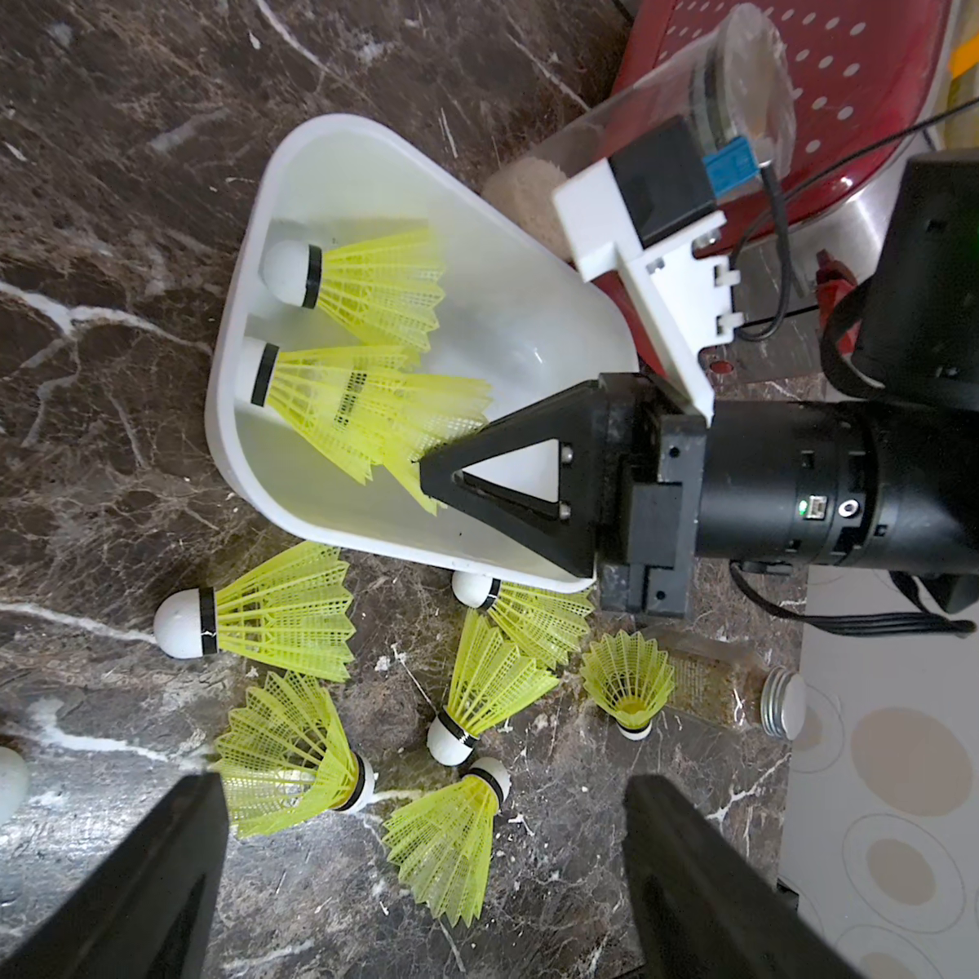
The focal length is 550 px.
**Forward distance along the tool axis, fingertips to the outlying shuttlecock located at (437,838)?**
approximately 0.128 m

